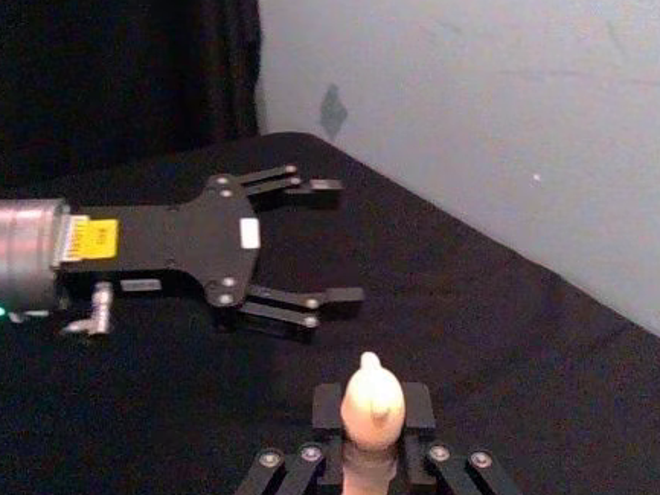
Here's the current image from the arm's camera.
Q1. Confirm or deny: the yellow label @ x=89, y=239 is wider than 1 cm.
A1. Yes.

Q2. Depth to the yellow label @ x=89, y=239, please. A rough figure will do. Tell me briefly.
A2. Approximately 30 cm.

